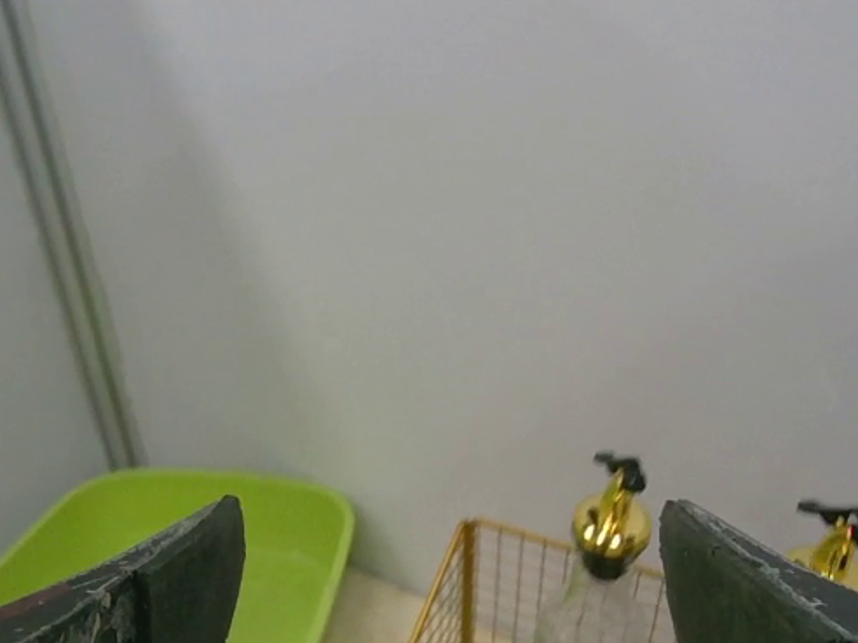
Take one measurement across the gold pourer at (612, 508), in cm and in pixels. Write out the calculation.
Actual span: about 5.8 cm
Opposite edges: (612, 453), (612, 579)
Span in pixels = 579 - 453 = 126 px
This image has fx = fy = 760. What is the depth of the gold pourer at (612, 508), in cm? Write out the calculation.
Distance = focal length * actual span / span in pixels = 760 * 5.8 / 126 = 35.0 cm
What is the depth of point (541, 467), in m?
0.565
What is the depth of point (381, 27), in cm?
46.6
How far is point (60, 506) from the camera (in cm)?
66.8
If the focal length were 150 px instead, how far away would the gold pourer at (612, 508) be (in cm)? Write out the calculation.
Distance = focal length * actual span / span in pixels = 150 * 5.8 / 126 = 6.9 cm
